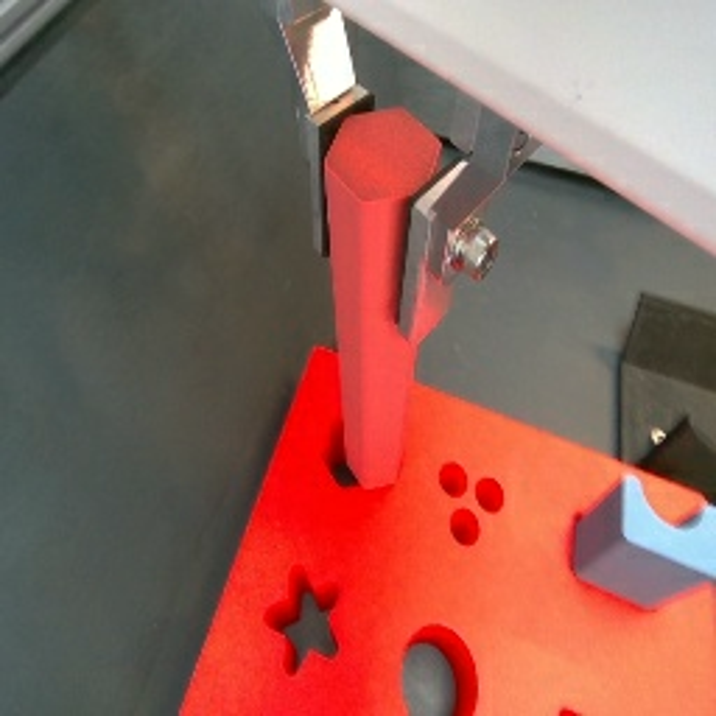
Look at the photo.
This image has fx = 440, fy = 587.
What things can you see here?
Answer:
A metal gripper, a red hexagonal peg, a red board with shaped holes, a blue-grey notched piece, a black object and a dark grey surface.
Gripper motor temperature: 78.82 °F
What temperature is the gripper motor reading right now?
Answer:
78.82 °F
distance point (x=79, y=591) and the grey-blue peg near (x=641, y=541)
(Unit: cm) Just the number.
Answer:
24
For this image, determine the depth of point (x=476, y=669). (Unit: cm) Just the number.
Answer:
20
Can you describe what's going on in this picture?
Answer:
A gripper with metal fingers is holding a long red hexagonal peg upright, with its lower end at a hole in a red board. The board has other cutouts, including a star and a group of three round holes, and a blue-grey piece with a curved notch sits on its right side. The surface beneath is dark grey, and a black object is visible on the right.
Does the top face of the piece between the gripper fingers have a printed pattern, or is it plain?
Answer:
Plain, with no printed pattern
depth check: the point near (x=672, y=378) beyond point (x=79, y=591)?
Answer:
Yes.
